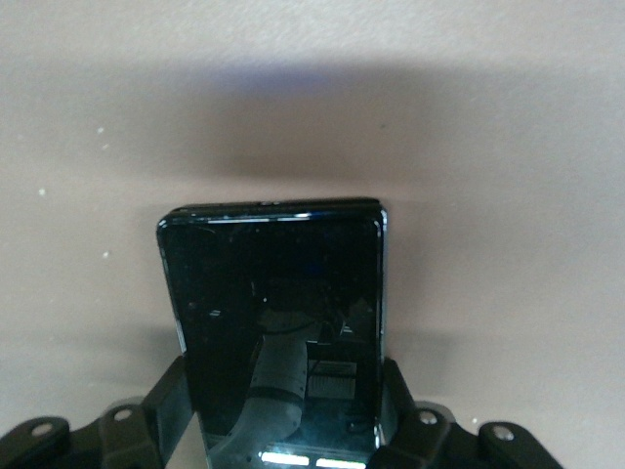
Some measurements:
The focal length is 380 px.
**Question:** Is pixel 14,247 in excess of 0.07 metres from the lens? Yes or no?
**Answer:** yes

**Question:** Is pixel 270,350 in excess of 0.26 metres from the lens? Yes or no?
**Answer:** no

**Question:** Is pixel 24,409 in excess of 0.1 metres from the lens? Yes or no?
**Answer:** yes

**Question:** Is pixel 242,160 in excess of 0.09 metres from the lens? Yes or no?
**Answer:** yes

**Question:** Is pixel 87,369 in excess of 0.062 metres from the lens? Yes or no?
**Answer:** yes

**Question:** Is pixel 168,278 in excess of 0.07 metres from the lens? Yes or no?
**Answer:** yes

